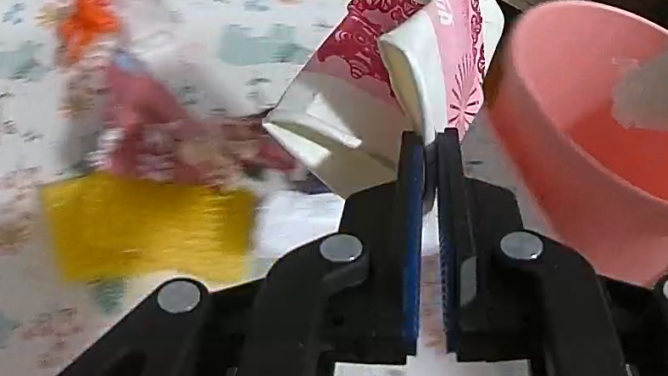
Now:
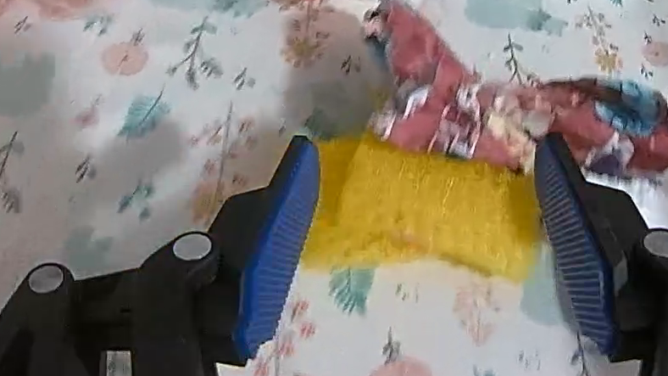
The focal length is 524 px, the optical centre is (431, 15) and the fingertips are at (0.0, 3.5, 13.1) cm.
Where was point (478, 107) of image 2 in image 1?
[170, 140]
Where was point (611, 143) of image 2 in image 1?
[299, 161]
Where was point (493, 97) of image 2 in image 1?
[195, 130]
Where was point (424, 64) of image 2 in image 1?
[124, 110]
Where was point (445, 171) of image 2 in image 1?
[152, 196]
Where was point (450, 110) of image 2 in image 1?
[142, 146]
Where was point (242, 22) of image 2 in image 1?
[32, 87]
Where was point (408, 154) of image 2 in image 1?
[120, 185]
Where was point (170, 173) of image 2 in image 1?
out of view
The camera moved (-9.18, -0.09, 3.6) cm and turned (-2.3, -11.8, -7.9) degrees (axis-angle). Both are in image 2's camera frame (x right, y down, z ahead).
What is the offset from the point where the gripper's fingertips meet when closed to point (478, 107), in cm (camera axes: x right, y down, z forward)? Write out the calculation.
Same point in image 1: (170, 140)
Lens distortion: too large to triangulate
Estimated depth ≈ 18.6 cm
Right of the camera = (x − centre x) × depth / focal length = (478 − 431) × 18.6 / 524 = 1.7 cm
Down from the camera = (y − centre y) × depth / focal length = (107 − 15) × 18.6 / 524 = 3.3 cm
From the fingertips = (right, down, depth) − fingertips = (1.7, 3.3, 18.6) − (0.0, 3.5, 13.1) = (1.7, -0.2, 5.5) cm
Between the fingers? no
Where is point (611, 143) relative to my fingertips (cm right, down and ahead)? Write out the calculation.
Same point in image 1: (299, 161)
Lens distortion: too large to triangulate
Estimated depth ≈ 20.2 cm
Right of the camera ≈ 7.4 cm
Down from the camera ≈ 5.3 cm
From the fingertips = (right, down, depth) − fingertips = (7.4, 5.3, 20.2) − (0.0, 3.5, 13.1) = (7.4, 1.8, 7.1) cm
Between the fingers? no
